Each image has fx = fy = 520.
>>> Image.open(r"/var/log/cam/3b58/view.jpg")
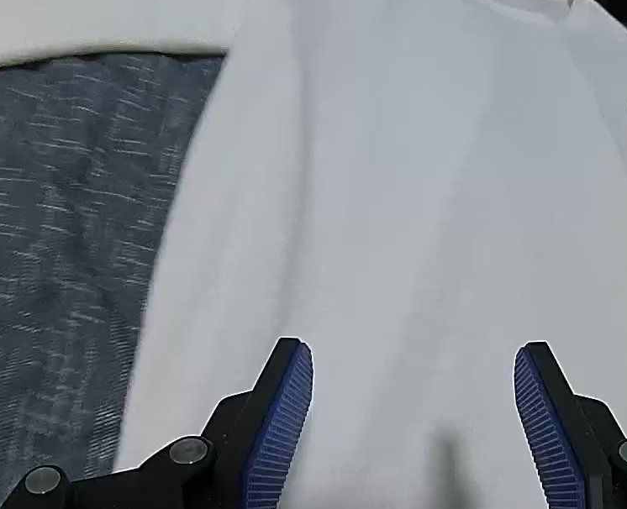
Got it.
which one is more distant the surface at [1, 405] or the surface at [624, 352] The surface at [624, 352] is farther.
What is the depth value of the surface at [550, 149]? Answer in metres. Its depth is about 0.29 meters.
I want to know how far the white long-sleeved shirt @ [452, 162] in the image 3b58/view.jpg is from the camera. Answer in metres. 0.26 meters from the camera.
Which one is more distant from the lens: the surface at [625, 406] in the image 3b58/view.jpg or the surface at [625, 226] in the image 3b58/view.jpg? The surface at [625, 226] in the image 3b58/view.jpg, by depth.
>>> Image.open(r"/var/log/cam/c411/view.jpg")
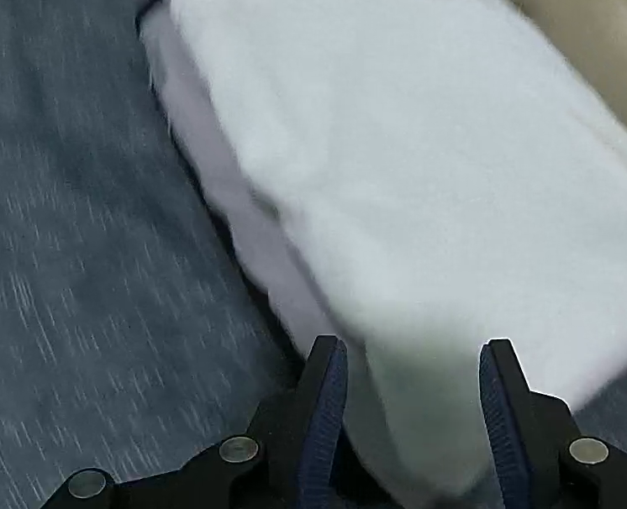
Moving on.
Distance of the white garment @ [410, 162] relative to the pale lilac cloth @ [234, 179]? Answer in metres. ~0.08 meters
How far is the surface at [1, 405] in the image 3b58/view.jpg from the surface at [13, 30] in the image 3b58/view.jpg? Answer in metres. I'd say 0.18 meters.
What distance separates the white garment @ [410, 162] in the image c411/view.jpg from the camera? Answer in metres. 0.22 meters, roughly.
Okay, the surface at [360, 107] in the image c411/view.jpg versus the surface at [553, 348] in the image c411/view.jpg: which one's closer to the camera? The surface at [553, 348] in the image c411/view.jpg, it seems.
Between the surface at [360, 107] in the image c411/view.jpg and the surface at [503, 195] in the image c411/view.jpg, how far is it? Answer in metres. Looks like 0.08 meters.
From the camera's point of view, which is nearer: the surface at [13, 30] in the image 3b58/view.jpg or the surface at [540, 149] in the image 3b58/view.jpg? Should be the surface at [13, 30] in the image 3b58/view.jpg.
